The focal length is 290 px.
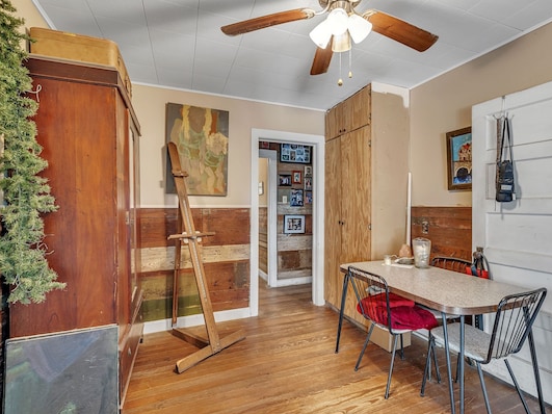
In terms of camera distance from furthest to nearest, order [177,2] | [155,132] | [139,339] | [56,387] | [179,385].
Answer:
[155,132], [139,339], [179,385], [177,2], [56,387]

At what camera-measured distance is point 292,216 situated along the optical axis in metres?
4.85

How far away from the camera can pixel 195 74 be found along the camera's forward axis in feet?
9.34

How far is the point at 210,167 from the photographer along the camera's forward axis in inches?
130

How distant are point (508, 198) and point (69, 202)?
267 centimetres

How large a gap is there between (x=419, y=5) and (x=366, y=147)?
1.31 m

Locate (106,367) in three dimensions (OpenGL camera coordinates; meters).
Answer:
(-0.86, -0.82, -1.58)

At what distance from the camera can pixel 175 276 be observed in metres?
3.01

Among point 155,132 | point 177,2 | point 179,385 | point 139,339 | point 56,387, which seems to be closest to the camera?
point 56,387

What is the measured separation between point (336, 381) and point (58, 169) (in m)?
2.22

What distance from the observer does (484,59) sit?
2238mm

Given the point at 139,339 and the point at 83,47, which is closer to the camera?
the point at 83,47

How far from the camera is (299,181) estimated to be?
487 cm

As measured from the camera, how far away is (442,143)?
2621 millimetres

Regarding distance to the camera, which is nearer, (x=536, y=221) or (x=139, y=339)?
(x=536, y=221)

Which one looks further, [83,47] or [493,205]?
[493,205]

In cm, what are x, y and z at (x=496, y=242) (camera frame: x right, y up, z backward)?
(164, -27, -207)

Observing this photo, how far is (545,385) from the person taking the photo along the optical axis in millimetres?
1774

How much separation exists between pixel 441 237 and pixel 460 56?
1555 millimetres

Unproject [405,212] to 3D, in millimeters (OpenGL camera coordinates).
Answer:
(1345, -59, -2932)

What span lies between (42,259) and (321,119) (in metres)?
3.14

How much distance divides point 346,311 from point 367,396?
4.05ft

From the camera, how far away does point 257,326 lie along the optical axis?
3.21m
